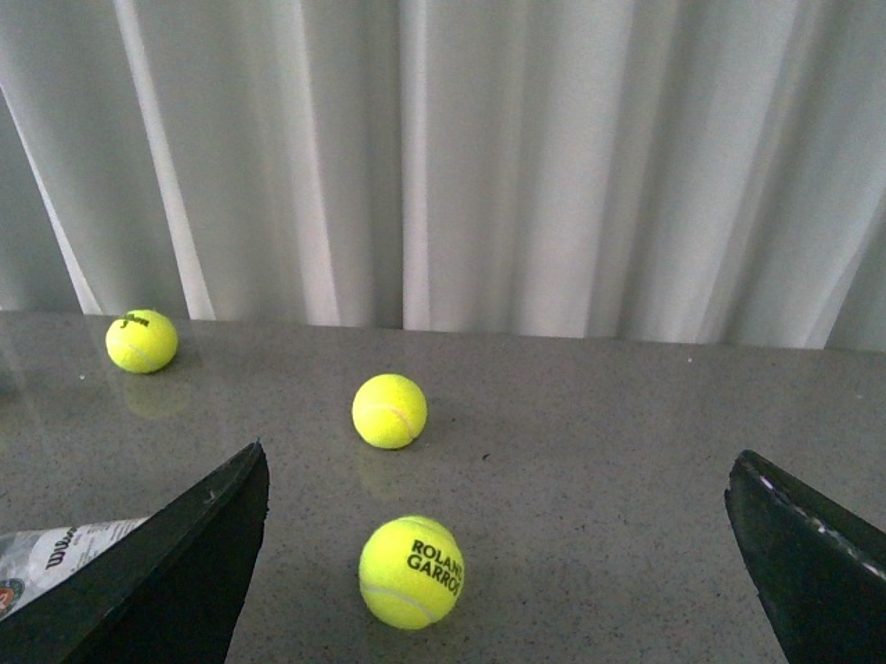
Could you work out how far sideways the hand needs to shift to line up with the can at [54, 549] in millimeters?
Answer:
That's 244 millimeters left.
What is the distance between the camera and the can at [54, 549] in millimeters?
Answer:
The can at [54, 549] sits about 331 millimeters away.
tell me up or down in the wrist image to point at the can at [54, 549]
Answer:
I'd say down.
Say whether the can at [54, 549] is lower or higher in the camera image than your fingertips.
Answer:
The can at [54, 549] is lower in the camera image.
